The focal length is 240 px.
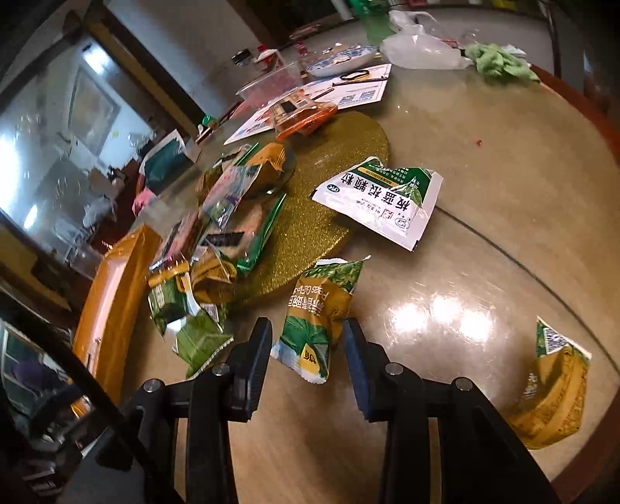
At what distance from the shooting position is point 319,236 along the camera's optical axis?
18.9cm

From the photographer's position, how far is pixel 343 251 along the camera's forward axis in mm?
191

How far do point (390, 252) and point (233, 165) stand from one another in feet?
0.77

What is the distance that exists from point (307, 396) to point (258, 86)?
57.3 cm

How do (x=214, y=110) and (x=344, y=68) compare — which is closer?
(x=344, y=68)

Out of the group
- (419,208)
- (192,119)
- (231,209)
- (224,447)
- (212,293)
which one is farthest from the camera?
(192,119)

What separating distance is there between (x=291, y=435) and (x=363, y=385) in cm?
10.2

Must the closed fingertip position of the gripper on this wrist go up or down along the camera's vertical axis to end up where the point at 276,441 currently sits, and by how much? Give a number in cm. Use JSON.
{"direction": "down", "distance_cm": 9.2}

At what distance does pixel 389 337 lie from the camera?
0.14 metres

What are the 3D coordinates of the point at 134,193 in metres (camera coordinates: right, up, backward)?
(-1.047, 0.420, -1.127)

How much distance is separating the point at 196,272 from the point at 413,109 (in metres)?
0.32

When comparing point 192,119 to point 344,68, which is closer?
point 344,68

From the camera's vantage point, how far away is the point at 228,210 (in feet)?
0.66

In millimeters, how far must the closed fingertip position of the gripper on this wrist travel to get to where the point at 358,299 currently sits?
52

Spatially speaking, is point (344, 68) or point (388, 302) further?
point (344, 68)

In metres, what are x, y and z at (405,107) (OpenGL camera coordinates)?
(0.134, 0.211, -0.255)

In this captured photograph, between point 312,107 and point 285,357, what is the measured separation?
26.2 centimetres

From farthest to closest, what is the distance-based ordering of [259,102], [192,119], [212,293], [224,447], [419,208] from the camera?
[192,119] → [259,102] → [212,293] → [419,208] → [224,447]

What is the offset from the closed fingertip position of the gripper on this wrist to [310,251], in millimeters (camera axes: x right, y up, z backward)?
(1, 45, -57)

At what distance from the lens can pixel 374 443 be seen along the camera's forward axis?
0.11 metres

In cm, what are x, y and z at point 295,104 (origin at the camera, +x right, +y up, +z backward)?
(-1.5, 20.6, -26.2)

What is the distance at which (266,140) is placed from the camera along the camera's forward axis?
0.34 m

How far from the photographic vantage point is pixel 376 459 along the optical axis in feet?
0.34

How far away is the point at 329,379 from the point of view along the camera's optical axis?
14.6 cm

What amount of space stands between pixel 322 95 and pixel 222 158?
20.6cm

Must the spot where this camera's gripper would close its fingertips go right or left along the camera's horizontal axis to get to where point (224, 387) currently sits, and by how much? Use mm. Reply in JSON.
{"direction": "left", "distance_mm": 29}

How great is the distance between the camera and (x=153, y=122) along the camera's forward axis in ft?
4.12
